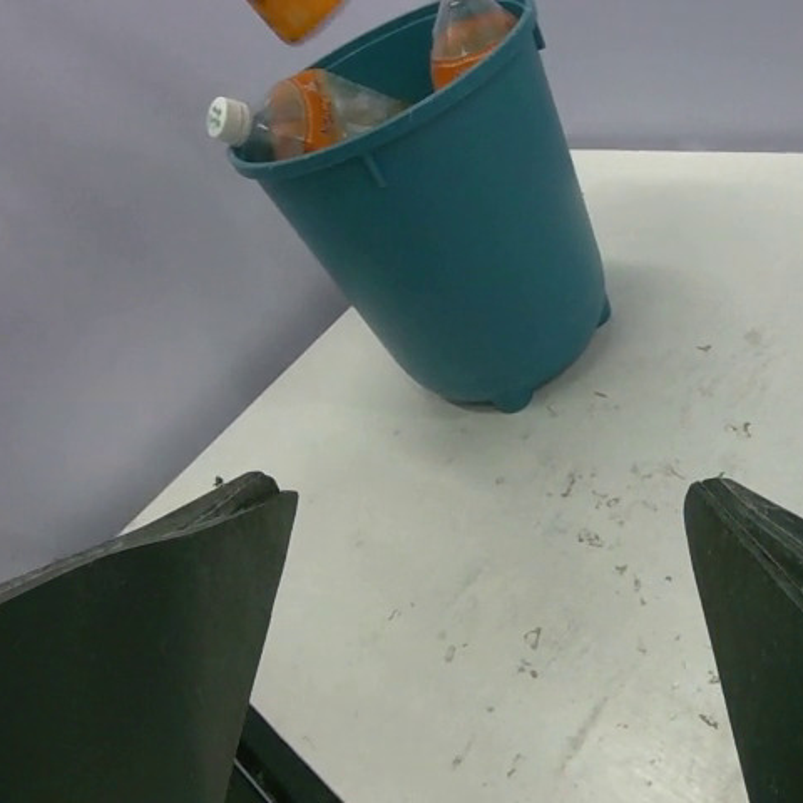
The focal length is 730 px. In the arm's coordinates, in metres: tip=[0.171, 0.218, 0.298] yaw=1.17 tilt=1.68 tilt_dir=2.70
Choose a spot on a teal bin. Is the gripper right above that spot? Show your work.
Teal bin: pixel (434, 209)
Going straight down, the gripper lands: below the picture
Offset right in the picture ≈ -0.084 m
Offset up in the picture ≈ 0.339 m
Picture right, in the arm's axes = (cos(yaw), sin(yaw)) = (cos(1.17), sin(1.17)) = (0.390, 0.921)
Picture up, in the arm's axes = (-sin(yaw), cos(yaw)) = (-0.921, 0.390)
Move = offset right × picture right + offset up × picture up = -0.084 × (0.390, 0.921) + 0.339 × (-0.921, 0.390) = (-0.345, 0.055) m
Target = tip + move = (0.171, 0.218) + (-0.345, 0.055) = (-0.174, 0.273) m
Length of the move = √((-0.345)² + 0.055²) = 0.349 m
Lined up (within 0.02 m)? 0.349 ≥ 0.02, so no
